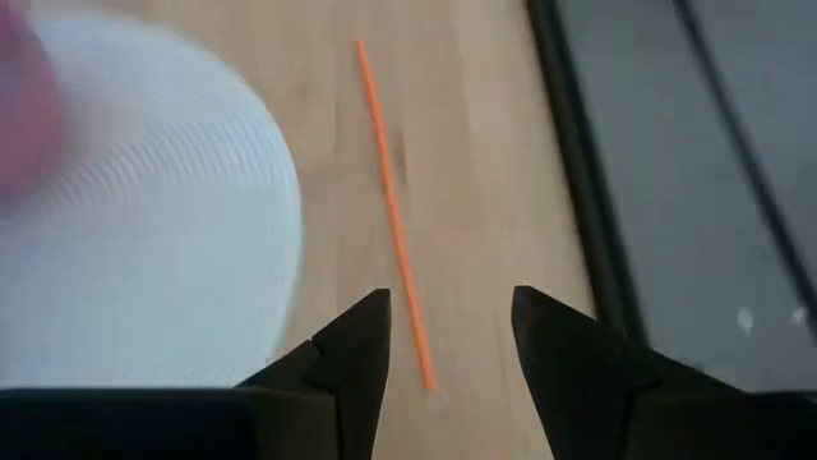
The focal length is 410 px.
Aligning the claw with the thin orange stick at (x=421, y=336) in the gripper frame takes 0.2 in left and 3.6 in down.
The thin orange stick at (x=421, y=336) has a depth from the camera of 9.8 in.
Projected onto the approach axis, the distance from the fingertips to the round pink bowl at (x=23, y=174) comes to 6.1 in.
